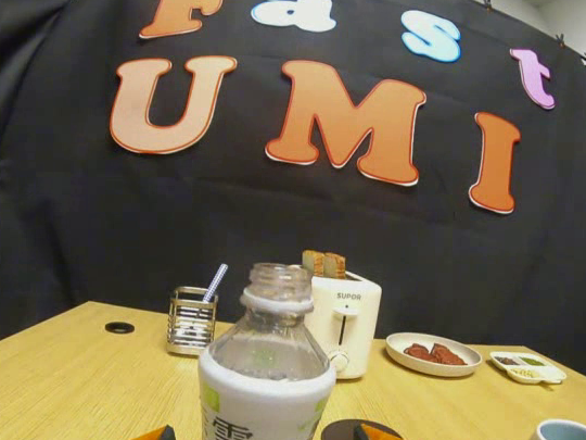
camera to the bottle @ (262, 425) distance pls I'd estimate 10.6 centimetres.
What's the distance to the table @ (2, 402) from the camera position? Somewhere near 21.5 centimetres.
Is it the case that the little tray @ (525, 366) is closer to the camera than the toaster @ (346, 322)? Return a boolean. false
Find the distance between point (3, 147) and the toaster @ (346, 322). ~92.3 centimetres
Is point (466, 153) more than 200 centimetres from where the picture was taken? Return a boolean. false
